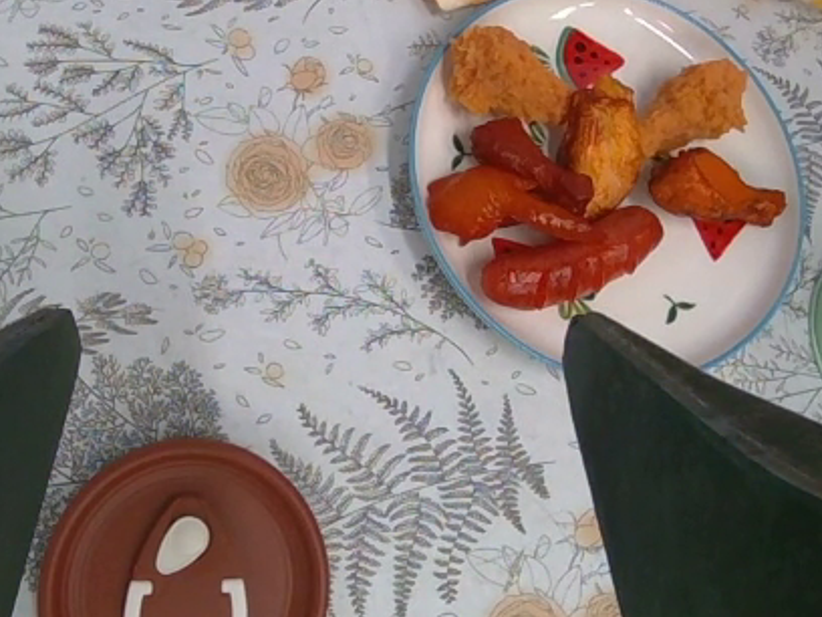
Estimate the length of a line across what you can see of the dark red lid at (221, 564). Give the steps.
True size ≈ 11.1 cm
Endpoints: (43, 564), (327, 564)
Size in pixels = 327 − 43 = 284 px
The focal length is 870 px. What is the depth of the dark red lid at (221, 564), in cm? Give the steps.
Depth = focal length × true size / size in pixels = 870 × 11.1 / 284 = 34.0 cm
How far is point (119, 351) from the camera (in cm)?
37.8
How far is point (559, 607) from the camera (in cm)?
37.9
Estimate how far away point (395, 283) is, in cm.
40.9
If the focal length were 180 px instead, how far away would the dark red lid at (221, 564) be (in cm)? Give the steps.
Depth = focal length × true size / size in pixels = 180 × 11.1 / 284 = 7.0 cm
